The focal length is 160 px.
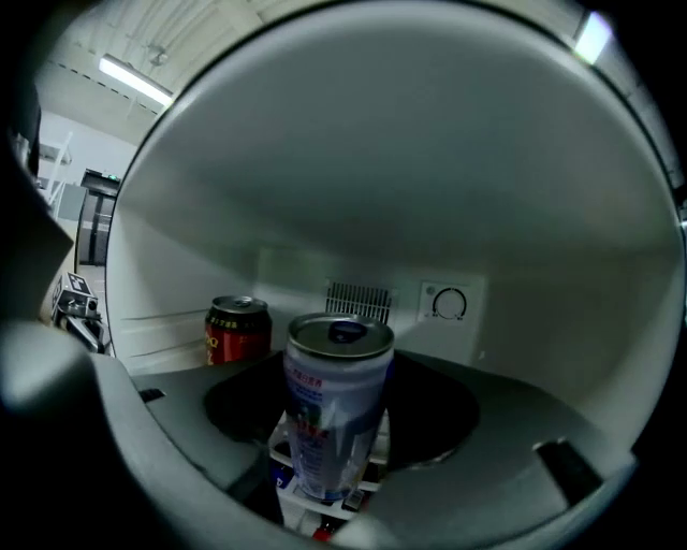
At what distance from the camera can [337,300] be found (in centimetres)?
22.8

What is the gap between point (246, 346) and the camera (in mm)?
123

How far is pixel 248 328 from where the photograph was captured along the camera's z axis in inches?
4.91

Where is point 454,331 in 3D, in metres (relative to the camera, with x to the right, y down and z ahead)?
(0.147, 0.078, 0.184)

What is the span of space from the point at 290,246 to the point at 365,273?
11.3 centimetres

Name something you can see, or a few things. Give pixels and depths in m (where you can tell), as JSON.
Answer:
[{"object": "red can", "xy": [236, 331], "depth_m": 0.119}, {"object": "silver-and-blue drink can", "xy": [335, 404]}]

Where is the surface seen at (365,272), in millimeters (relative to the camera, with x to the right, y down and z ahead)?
(29, 0, 216)

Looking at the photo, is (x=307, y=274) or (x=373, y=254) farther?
(x=307, y=274)

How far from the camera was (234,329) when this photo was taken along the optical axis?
119mm

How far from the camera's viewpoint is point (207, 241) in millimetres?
157

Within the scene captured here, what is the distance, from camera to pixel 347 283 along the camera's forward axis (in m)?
0.224

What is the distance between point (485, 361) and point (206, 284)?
14.25 inches

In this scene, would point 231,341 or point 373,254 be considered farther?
point 373,254

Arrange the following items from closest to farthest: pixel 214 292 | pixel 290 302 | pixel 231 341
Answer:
1. pixel 231 341
2. pixel 214 292
3. pixel 290 302

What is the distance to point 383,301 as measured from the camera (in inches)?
8.31

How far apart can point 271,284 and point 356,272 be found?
0.145m

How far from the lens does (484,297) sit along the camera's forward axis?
17.2cm

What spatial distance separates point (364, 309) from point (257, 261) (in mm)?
185
